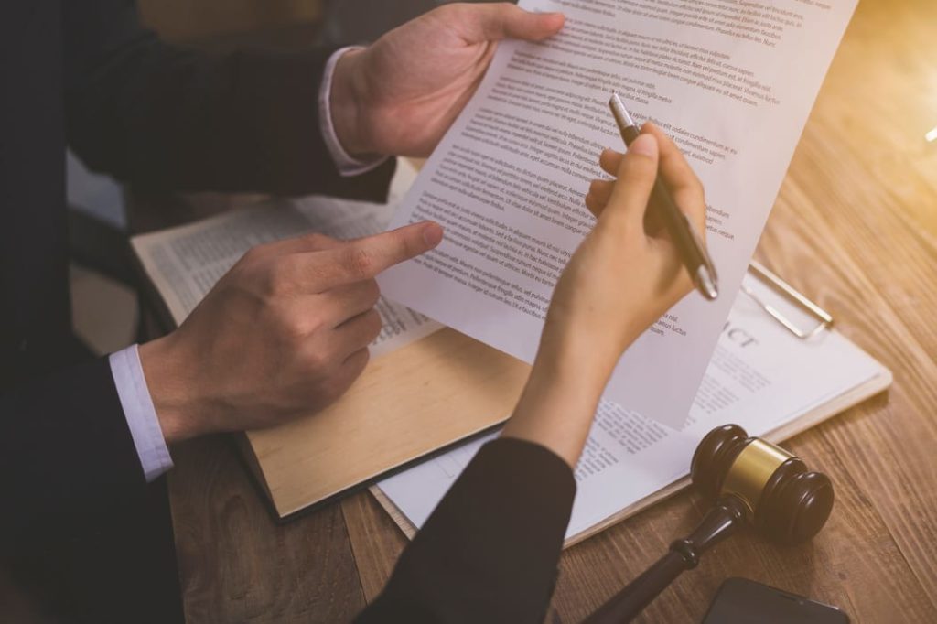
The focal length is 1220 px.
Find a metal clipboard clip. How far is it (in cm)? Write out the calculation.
Location: (790, 298)
Edge pixels: (748, 272), (823, 329)
Size in pixels = sqrt((823 - 748)^2 + (329 - 272)^2) = 94 px
Physical size: about 6.4 cm
Depth = focal length * physical size / size in pixels = 1220 * 6.4 / 94 = 83.1 cm
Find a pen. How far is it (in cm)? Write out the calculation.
Location: (673, 215)
Edge pixels: (612, 92), (715, 297)
Size in pixels = sqrt((715 - 612)^2 + (297 - 92)^2) = 229 px
Physical size: about 11.8 cm
Depth = focal length * physical size / size in pixels = 1220 * 11.8 / 229 = 62.9 cm
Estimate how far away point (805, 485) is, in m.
0.67
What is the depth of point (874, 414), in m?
0.76
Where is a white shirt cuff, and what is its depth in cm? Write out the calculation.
Location: (140, 413)
Edge pixels: (122, 350), (158, 475)
Size in pixels = sqrt((158 - 122)^2 + (475 - 350)^2) = 130 px
Physical size: about 8.0 cm
Depth = focal length * physical size / size in pixels = 1220 * 8.0 / 130 = 75.1 cm
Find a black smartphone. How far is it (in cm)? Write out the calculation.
Location: (767, 607)
Edge pixels: (712, 600), (847, 616)
Size in pixels = sqrt((847 - 712)^2 + (616 - 600)^2) = 136 px
Physical size: about 7.2 cm
Depth = focal length * physical size / size in pixels = 1220 * 7.2 / 136 = 64.6 cm
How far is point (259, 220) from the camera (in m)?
0.94
